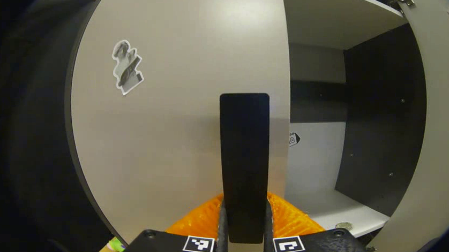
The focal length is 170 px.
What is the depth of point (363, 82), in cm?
34.5
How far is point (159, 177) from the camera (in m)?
0.153
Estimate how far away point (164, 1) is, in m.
0.131
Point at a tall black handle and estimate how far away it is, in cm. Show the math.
Position in the image: (244, 106)
Edges: (222, 168), (268, 168)
Size in pixels = 268 − 222 = 46 px
Real size ≈ 2.9 cm
Distance from the camera = focal length × real size / size in pixels = 170 × 2.9 / 46 = 10.7 cm
